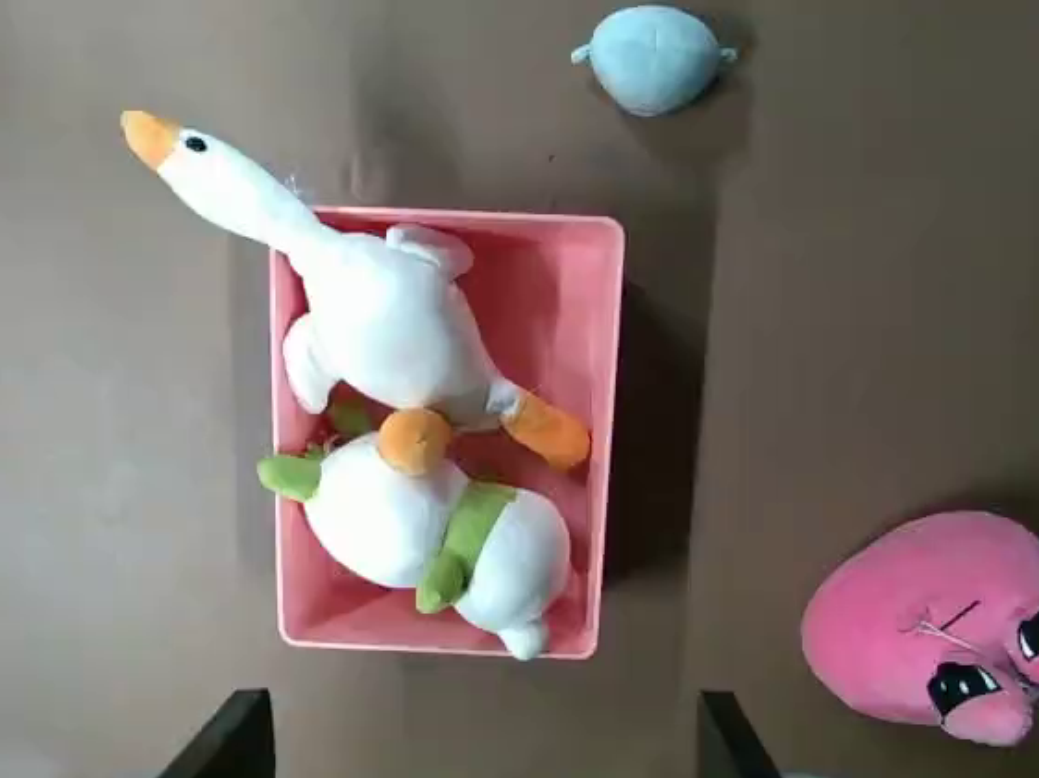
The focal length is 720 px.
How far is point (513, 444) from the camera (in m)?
0.605
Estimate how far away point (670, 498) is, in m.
0.615
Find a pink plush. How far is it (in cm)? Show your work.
Location: (943, 627)
Opposite edges: (880, 539), (1021, 738)
Span in the image = sqrt((1021 - 880)**2 + (738 - 539)**2) = 244 px
Actual span ~ 17.9 cm
Distance = focal length * actual span / span in the image = 720 * 17.9 / 244 = 52.8 cm
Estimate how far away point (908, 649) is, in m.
0.501
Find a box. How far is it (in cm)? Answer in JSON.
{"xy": [540, 287], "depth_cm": 58.3}
